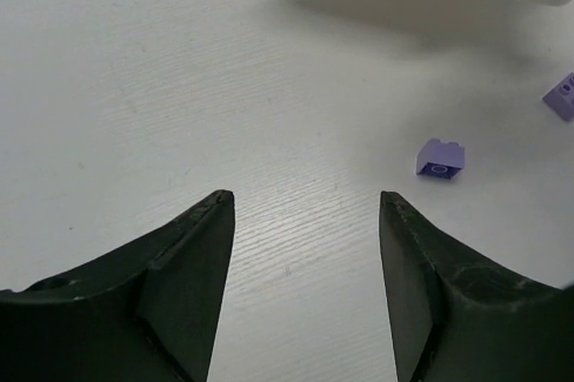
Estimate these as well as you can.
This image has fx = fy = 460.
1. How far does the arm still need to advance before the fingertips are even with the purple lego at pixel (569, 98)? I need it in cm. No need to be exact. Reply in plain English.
The forward distance from the fingertips along the tool axis to the purple lego at pixel (569, 98) is 23 cm.
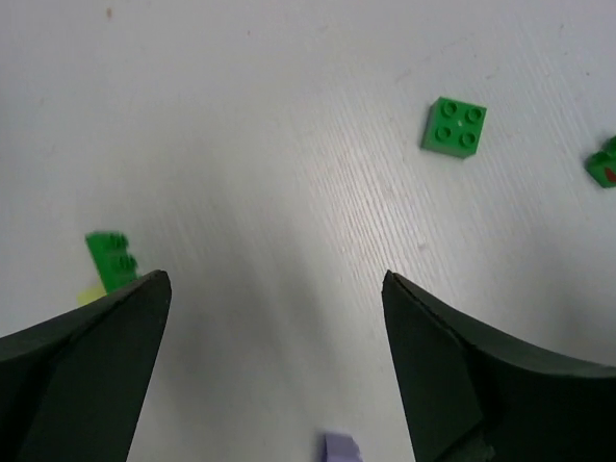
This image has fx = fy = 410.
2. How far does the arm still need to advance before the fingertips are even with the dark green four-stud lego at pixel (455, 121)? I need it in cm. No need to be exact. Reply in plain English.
The forward distance from the fingertips along the tool axis to the dark green four-stud lego at pixel (455, 121) is 14 cm.
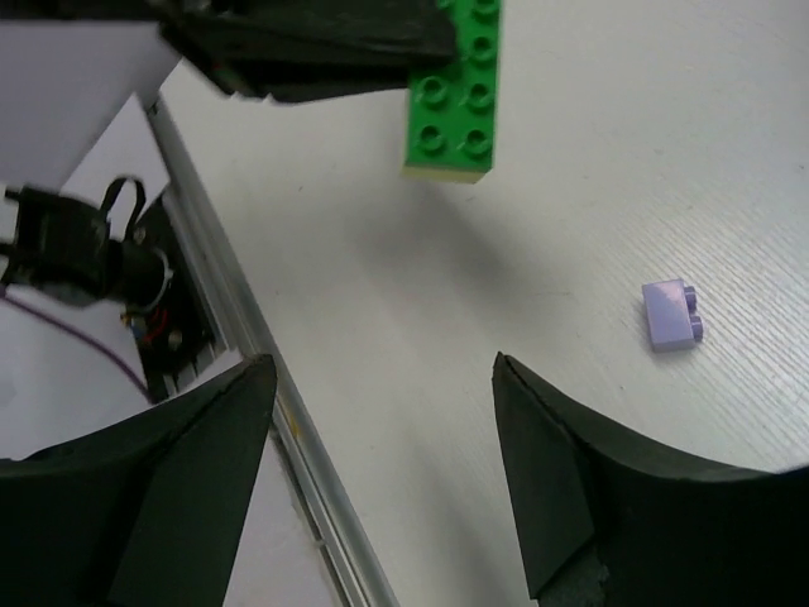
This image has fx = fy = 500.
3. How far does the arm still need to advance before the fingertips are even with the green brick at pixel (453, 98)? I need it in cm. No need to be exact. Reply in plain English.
The forward distance from the fingertips along the tool axis to the green brick at pixel (453, 98) is 8 cm.
